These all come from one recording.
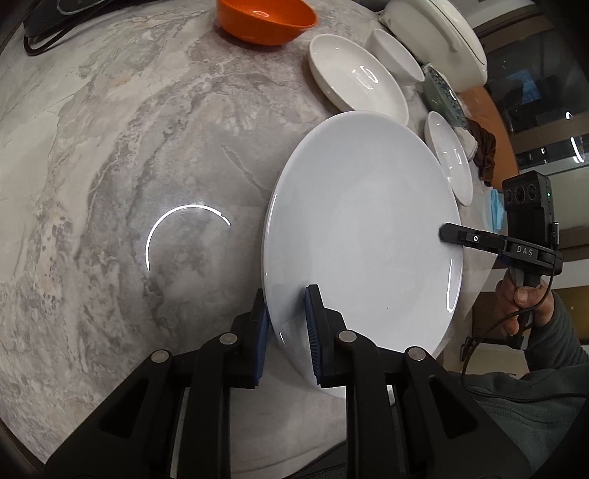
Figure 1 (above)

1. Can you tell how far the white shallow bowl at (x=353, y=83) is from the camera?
23.2 cm
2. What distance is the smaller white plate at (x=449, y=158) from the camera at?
33.4 cm
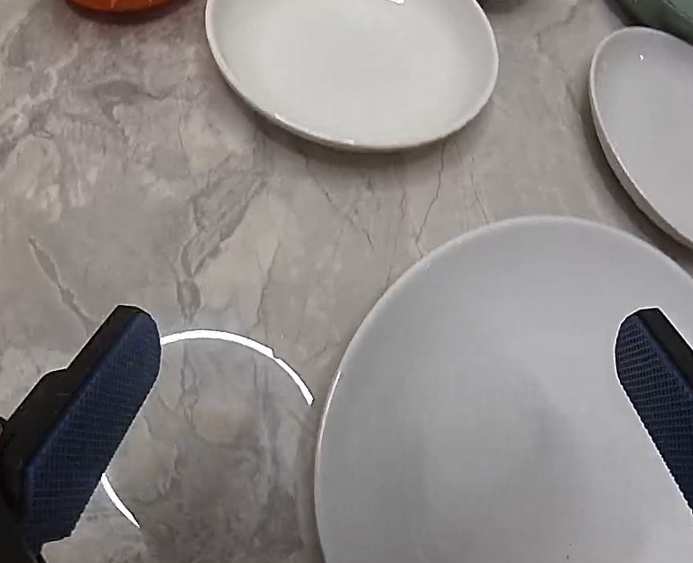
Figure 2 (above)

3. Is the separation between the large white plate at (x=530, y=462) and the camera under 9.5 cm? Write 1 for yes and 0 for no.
0
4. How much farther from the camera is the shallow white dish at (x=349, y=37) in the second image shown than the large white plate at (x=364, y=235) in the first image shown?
11.9 cm
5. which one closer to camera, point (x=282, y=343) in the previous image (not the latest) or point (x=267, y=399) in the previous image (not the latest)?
point (x=282, y=343) in the previous image (not the latest)
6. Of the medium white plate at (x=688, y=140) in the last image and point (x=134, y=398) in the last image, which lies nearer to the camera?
point (x=134, y=398) in the last image
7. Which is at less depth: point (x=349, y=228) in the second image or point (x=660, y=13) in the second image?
point (x=349, y=228) in the second image
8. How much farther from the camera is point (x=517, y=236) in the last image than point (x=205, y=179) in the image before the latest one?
8.3 cm
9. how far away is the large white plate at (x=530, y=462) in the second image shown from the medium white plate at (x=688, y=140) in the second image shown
23.8 cm
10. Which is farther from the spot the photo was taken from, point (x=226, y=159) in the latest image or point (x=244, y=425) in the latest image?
point (x=226, y=159) in the latest image
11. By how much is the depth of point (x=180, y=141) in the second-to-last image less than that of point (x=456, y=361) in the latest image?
8.4 cm
